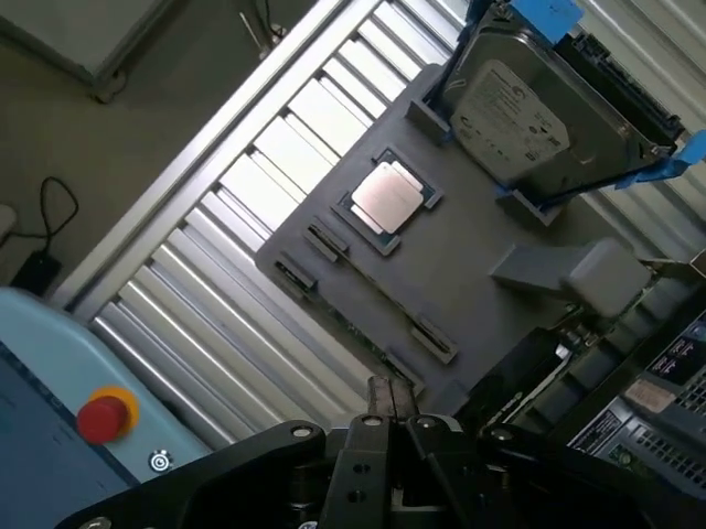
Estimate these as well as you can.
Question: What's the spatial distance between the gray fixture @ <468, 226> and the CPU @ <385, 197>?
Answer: roughly 68 mm

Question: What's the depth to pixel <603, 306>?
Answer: roughly 195 mm

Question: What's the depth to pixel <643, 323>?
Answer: roughly 340 mm

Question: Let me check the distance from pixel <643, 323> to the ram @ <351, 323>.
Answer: roughly 231 mm

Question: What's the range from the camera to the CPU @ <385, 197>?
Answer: roughly 317 mm

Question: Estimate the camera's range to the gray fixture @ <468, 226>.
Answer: roughly 331 mm

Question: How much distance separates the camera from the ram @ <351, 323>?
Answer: roughly 336 mm

